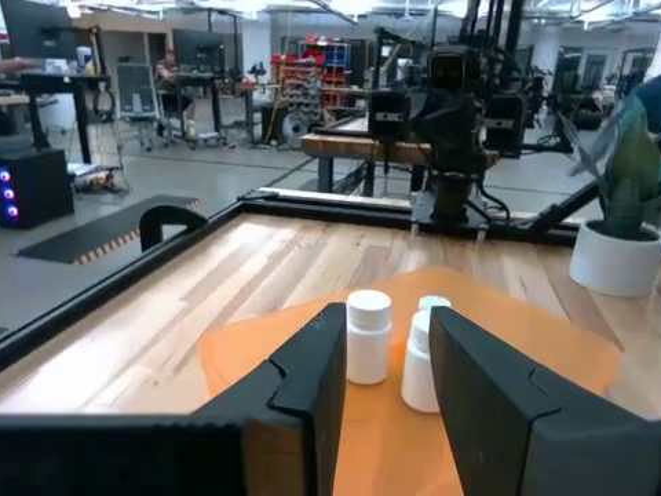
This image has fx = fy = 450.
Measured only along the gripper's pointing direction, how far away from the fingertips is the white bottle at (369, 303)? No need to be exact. Approx. 9 inches.
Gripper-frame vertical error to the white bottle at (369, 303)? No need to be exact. 4 inches down.
